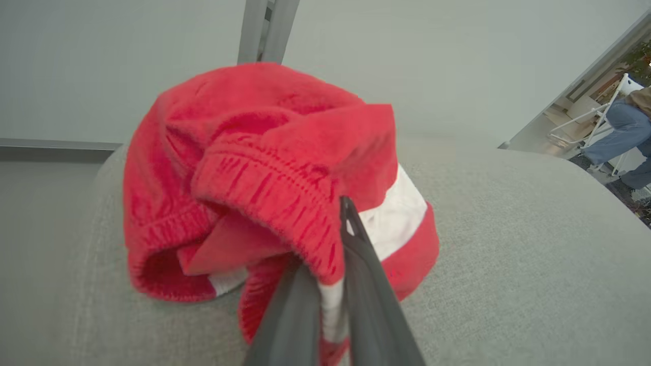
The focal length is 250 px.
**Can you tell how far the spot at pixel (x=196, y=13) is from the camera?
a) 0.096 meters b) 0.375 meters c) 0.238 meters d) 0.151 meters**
b

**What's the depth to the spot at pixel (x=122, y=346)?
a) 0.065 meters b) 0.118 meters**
b

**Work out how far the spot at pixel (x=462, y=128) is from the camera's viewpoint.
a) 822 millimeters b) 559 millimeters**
a

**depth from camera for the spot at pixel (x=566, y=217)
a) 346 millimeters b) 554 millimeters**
a

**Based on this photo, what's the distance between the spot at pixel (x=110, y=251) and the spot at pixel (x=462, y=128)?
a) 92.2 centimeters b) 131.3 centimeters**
a

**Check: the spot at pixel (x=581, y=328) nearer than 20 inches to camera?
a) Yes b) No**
a

